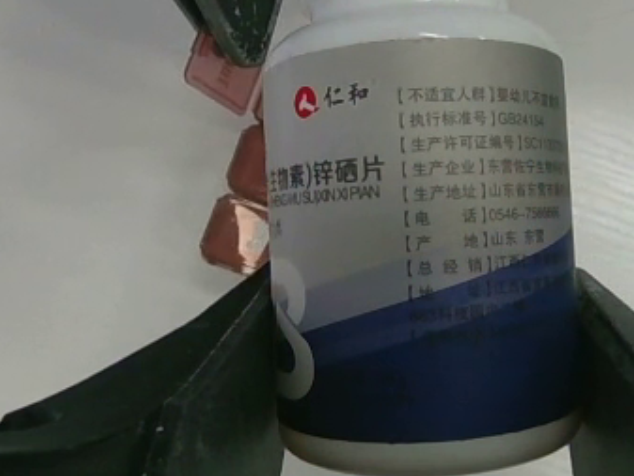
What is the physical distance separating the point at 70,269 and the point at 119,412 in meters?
0.258

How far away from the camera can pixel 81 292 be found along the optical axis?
0.324 m

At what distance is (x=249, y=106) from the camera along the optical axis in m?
0.286

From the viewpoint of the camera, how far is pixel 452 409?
0.100 m

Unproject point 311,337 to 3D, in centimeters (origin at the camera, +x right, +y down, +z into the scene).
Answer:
(-0.1, 1.4, 10.8)

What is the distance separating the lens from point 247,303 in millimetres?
122

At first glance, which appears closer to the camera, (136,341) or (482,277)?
(482,277)

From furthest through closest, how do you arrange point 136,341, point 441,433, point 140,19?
1. point 140,19
2. point 136,341
3. point 441,433

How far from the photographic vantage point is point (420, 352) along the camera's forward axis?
10.1 cm

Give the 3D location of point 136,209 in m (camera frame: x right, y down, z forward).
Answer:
(-0.076, -0.013, 0.328)

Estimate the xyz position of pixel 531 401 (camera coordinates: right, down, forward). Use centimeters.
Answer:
(3.0, 2.3, 10.3)

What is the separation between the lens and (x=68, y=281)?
1.070 feet

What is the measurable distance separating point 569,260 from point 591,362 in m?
0.016

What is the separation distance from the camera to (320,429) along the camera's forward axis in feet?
0.352

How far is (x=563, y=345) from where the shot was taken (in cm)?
10.9

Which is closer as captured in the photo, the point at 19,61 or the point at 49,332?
the point at 49,332

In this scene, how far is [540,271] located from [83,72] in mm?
292

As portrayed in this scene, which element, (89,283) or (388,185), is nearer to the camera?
(388,185)

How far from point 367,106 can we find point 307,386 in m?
0.041

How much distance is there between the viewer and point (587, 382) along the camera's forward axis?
11.3 cm

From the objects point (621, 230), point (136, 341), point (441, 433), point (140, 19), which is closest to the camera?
point (441, 433)

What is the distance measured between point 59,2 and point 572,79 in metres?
0.242

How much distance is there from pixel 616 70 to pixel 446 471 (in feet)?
0.824
